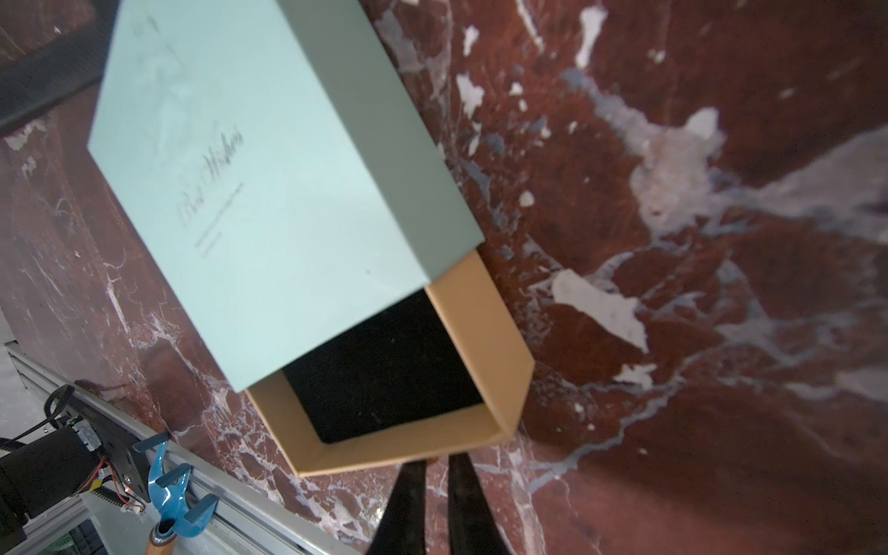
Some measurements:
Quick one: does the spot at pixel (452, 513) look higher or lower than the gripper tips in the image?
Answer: lower
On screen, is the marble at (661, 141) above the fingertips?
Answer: yes
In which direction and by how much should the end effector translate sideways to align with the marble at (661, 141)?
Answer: 4.8 centimeters to the right
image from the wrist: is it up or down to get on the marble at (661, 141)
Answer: up
